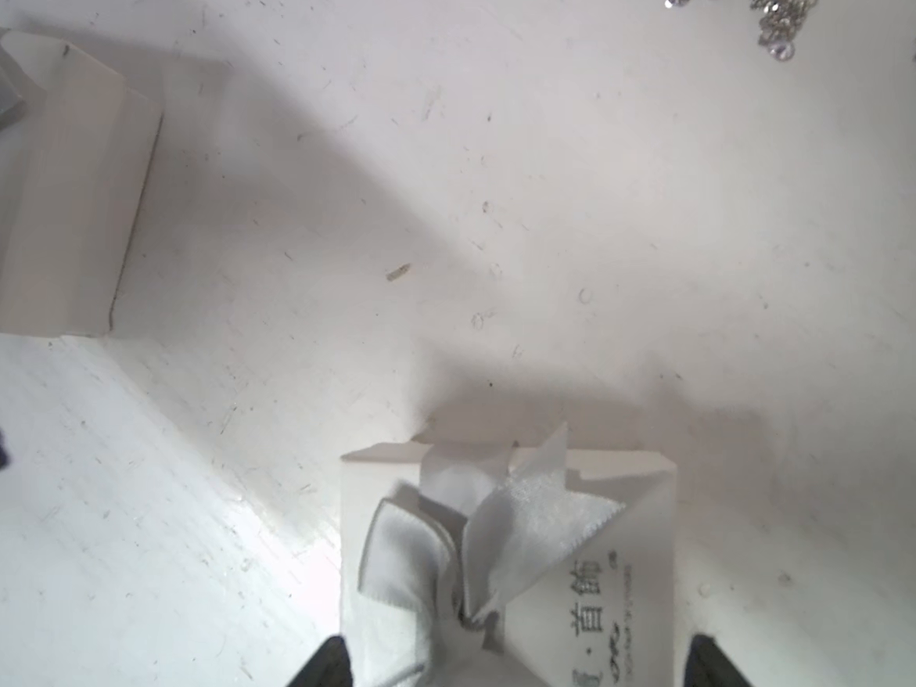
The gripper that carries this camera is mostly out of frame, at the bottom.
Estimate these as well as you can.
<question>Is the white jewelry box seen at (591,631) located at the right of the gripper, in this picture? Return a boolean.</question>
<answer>True</answer>
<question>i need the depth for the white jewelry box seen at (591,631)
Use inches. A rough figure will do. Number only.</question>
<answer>5</answer>
